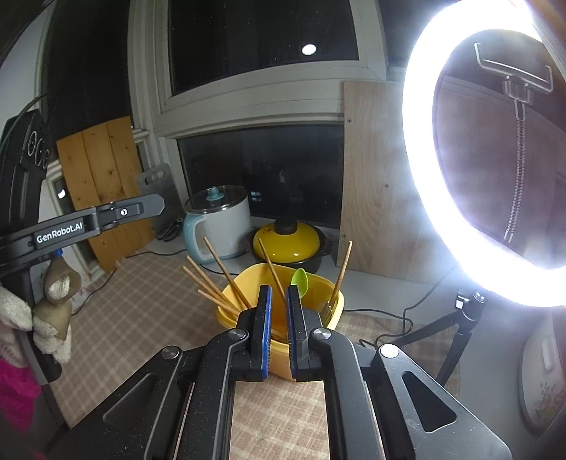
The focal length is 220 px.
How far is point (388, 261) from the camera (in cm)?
45.2
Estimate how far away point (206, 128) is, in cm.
56.9
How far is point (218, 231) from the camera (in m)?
0.52
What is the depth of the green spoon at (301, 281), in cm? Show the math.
Physical span ~ 3.0 cm
Edges: (294, 272), (307, 290)
Span in the image = sqrt((307 - 294)**2 + (290 - 272)**2) = 22 px
Depth = focal length * physical span / span in the image = 220 * 3.0 / 22 = 30.0 cm
